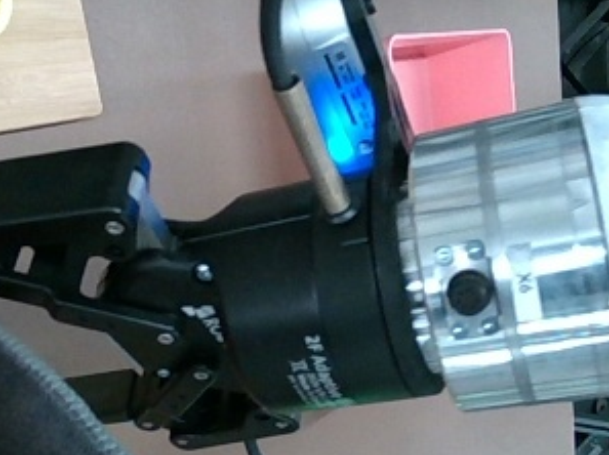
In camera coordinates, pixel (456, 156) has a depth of 265 mm.
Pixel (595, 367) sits 251 mm from the camera.
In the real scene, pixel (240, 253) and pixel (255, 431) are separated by 85 mm, point to point.
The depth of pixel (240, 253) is 278 mm.
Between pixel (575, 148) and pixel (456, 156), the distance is 37 mm.
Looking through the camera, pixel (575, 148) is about 249 mm away.
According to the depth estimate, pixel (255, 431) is 319 mm from the camera.
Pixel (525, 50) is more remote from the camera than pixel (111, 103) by 606 mm.
